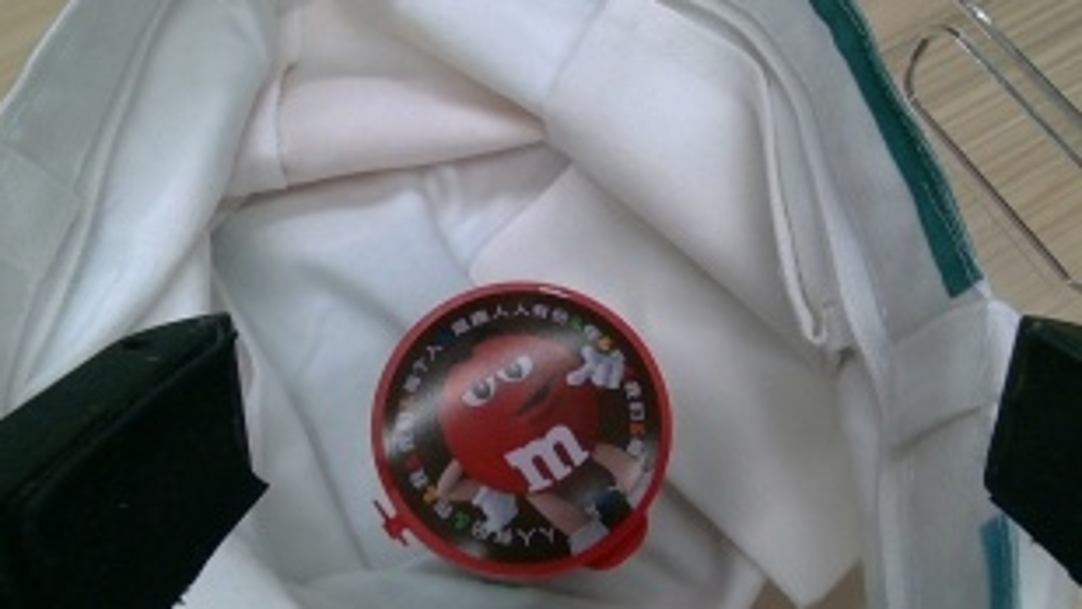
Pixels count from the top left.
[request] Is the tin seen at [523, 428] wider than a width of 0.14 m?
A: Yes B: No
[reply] B
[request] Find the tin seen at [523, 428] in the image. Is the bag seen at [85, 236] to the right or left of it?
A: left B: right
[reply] A
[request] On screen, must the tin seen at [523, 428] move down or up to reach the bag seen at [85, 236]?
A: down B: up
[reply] B
